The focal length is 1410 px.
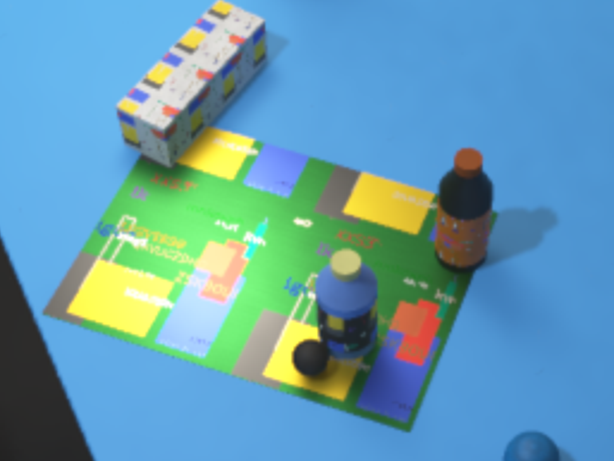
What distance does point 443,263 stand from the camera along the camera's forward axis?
1.563 meters

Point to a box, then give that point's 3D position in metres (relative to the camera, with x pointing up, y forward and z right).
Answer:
(192, 82), at (0.171, 1.650, -0.131)

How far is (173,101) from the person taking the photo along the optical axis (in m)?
1.634

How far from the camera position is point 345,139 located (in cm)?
168.4

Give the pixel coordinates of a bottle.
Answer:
(347,306)

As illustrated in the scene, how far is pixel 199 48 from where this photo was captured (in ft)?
5.515
